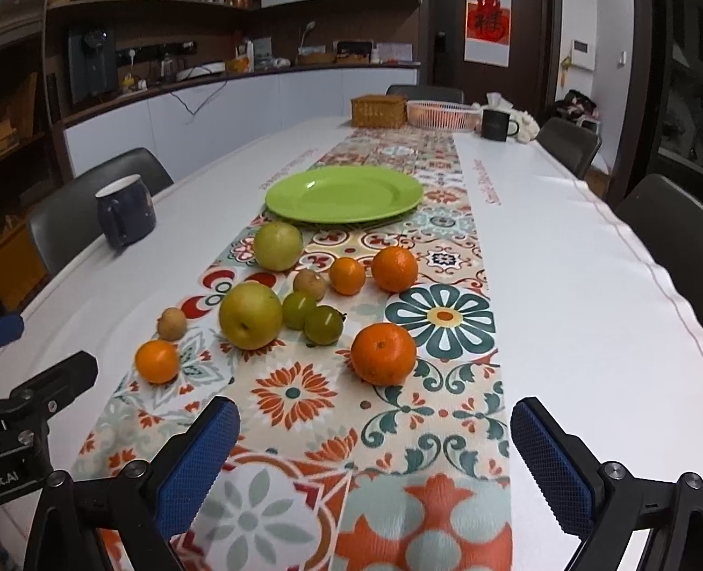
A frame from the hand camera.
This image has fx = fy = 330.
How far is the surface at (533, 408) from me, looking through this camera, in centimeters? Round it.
9
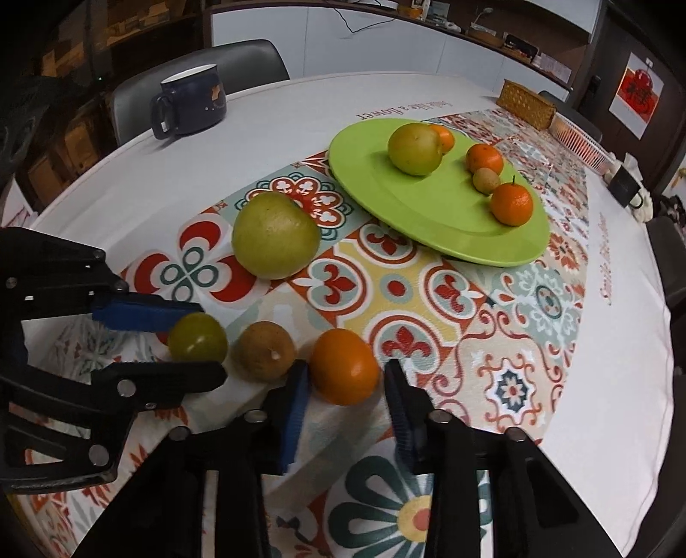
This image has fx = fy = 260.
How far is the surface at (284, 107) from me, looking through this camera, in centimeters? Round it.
30
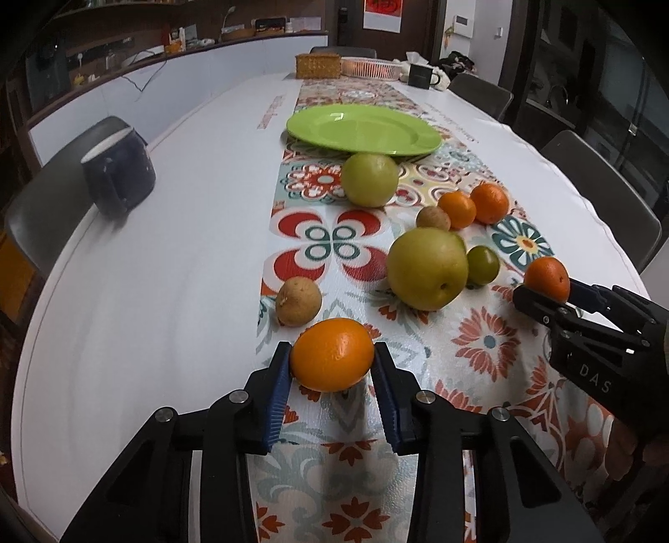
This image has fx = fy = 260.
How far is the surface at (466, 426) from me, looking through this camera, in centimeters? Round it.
6
